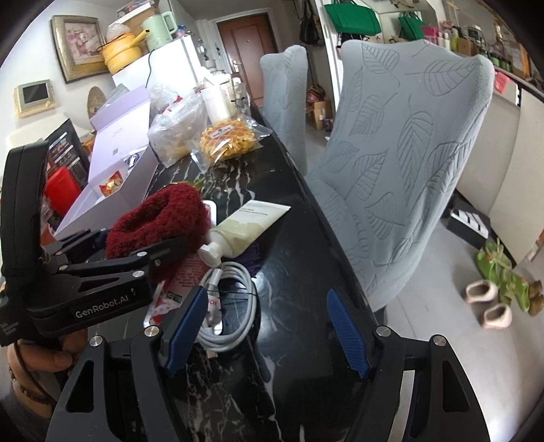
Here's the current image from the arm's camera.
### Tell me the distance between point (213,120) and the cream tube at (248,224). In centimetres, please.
32.5cm or so.

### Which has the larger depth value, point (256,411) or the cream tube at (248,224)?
The cream tube at (248,224) is the farther one.

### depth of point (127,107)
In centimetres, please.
Estimated at 45.7cm.

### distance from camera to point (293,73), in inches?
Estimated at 19.7in.

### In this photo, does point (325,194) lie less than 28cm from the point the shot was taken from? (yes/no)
no

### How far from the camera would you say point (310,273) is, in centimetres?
Roughly 16.5cm.

